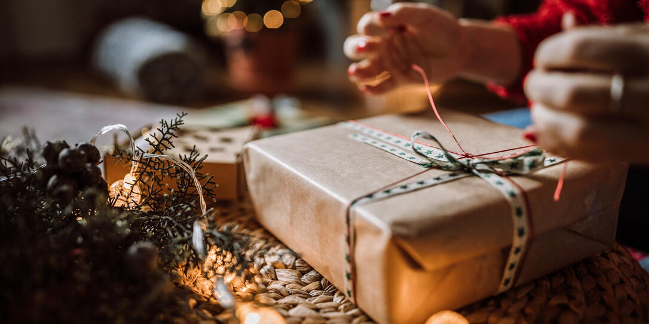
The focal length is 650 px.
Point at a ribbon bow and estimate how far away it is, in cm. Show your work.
Location: (477, 163)
Opposite edges: (413, 150), (542, 166)
Span in the image = sqrt((542 - 413)^2 + (166 - 150)^2) = 130 px
True span: about 8.0 cm
Depth = focal length * true span / span in the image = 650 * 8.0 / 130 = 40.0 cm
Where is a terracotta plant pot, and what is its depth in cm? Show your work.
Location: (262, 60)
Opposite edges: (227, 61), (296, 58)
Span in the image = sqrt((296 - 227)^2 + (61 - 58)^2) = 69 px
True span: about 12.0 cm
Depth = focal length * true span / span in the image = 650 * 12.0 / 69 = 113.0 cm
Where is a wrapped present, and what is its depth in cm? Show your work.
Location: (205, 144)
Opposite edges: (104, 159), (239, 155)
Span in the image = sqrt((239 - 104)^2 + (159 - 155)^2) = 135 px
True span: about 10.9 cm
Depth = focal length * true span / span in the image = 650 * 10.9 / 135 = 52.5 cm
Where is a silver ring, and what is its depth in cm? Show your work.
Location: (617, 92)
Opposite edges: (615, 113), (618, 73)
Span in the image = sqrt((618 - 615)^2 + (113 - 73)^2) = 40 px
True span: about 1.9 cm
Depth = focal length * true span / span in the image = 650 * 1.9 / 40 = 30.9 cm
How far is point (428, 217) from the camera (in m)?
0.35
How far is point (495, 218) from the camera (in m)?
0.36
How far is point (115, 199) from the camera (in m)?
0.40
